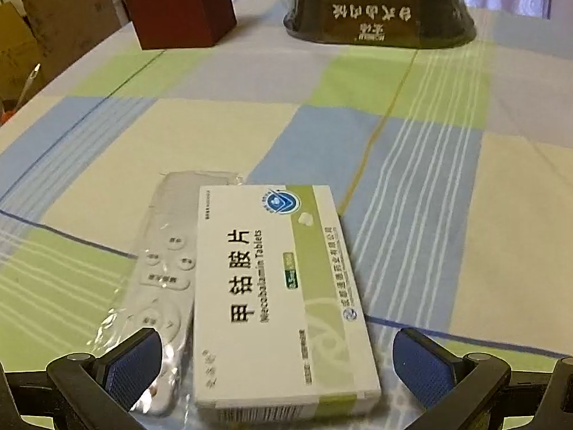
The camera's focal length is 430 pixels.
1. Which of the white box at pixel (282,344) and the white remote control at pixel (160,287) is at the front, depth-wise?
the white box
